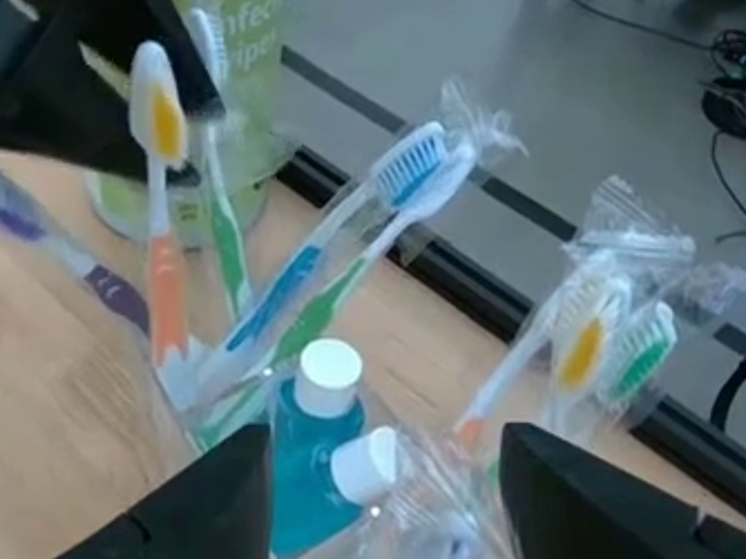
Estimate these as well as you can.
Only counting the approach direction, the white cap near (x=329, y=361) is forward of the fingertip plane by 5.6 inches.
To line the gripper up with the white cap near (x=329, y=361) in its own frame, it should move 0.2 inches to the left and 1.9 inches down.
